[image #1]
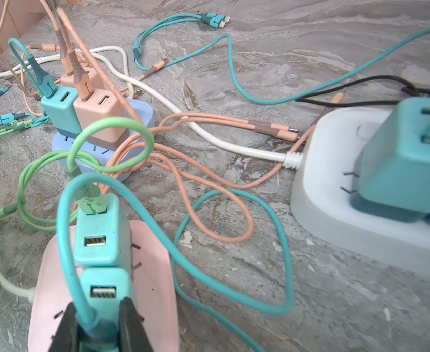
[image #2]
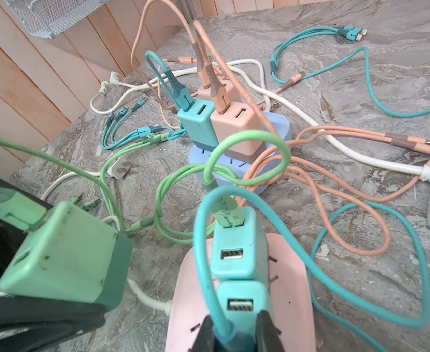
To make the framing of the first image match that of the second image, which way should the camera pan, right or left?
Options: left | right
left
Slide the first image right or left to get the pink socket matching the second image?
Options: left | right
right
